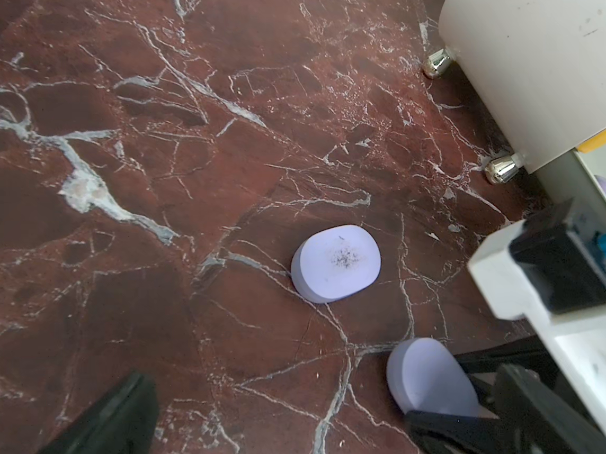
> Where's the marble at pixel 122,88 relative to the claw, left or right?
left
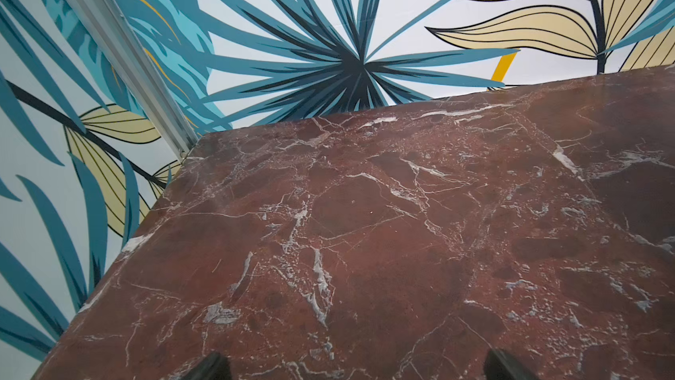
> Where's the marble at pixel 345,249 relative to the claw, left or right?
left
